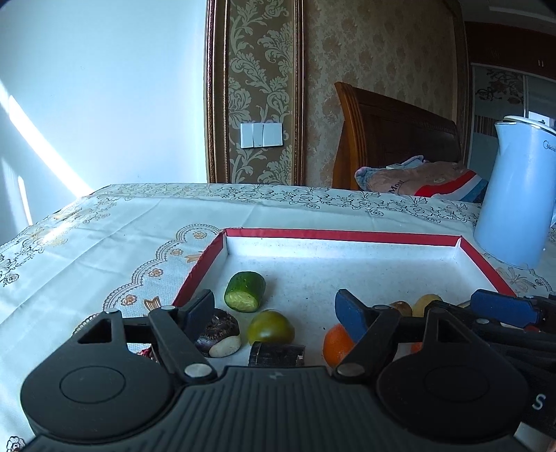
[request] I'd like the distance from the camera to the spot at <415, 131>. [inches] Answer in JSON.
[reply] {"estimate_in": 56.7}
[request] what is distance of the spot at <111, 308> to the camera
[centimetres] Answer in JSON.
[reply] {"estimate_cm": 21.7}
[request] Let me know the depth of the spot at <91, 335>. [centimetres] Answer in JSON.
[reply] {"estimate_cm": 7.2}
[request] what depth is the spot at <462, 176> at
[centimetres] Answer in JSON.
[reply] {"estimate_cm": 135.2}
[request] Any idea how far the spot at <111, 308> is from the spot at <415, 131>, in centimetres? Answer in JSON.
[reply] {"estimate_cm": 178.9}
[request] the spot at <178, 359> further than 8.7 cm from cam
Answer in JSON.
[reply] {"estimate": false}
